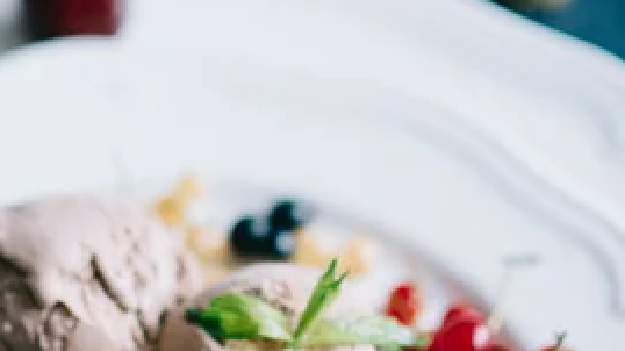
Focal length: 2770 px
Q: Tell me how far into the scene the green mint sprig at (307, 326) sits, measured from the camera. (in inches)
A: 20.7in
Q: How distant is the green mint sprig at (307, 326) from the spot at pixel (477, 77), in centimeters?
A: 10.7cm
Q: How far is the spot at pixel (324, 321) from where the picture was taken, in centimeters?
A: 52.6cm
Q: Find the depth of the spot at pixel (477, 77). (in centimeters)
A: 60.9cm
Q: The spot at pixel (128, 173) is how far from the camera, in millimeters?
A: 591mm
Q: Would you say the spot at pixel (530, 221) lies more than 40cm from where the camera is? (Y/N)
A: Y
